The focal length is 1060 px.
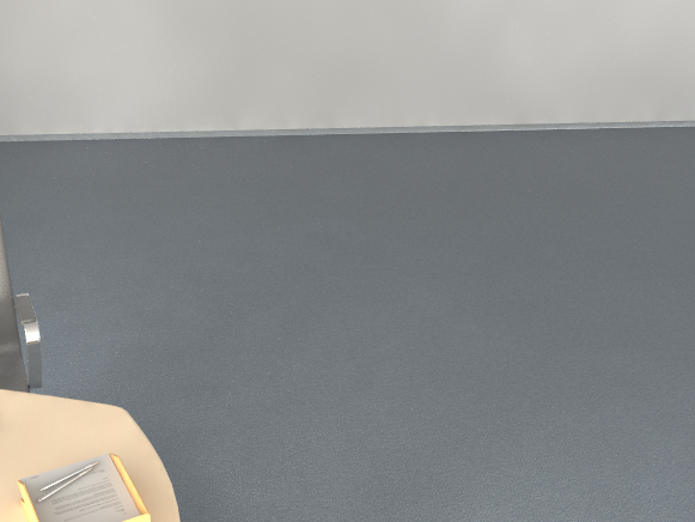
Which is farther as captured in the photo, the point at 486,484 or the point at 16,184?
the point at 16,184

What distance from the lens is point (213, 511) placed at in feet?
12.0

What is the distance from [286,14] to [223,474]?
3412 mm

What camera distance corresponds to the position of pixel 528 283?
5.09 metres

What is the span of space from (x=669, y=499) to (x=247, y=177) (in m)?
3.25

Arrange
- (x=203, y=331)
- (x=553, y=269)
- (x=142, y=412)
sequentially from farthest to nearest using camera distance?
(x=553, y=269) → (x=203, y=331) → (x=142, y=412)

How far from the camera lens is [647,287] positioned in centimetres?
506

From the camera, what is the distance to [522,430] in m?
4.07

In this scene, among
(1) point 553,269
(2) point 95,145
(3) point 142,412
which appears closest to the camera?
(3) point 142,412

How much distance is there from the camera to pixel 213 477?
12.5ft

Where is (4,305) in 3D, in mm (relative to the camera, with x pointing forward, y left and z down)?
(3510, 1110, 145)

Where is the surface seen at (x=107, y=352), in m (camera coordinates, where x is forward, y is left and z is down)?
(4.51, 1.00, 0.38)

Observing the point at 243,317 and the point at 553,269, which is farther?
the point at 553,269

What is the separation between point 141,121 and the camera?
661 centimetres

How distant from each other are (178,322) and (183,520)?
4.19 ft

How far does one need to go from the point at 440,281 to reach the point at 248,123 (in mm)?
2159

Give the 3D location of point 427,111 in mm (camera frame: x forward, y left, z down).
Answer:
(6796, -517, -959)

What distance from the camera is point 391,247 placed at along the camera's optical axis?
540 centimetres

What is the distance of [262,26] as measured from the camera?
21.1ft

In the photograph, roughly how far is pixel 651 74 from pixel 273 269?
315 centimetres

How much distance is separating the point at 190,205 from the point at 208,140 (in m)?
0.94

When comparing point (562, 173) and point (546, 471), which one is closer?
point (546, 471)

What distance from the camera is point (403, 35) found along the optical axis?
21.5 ft
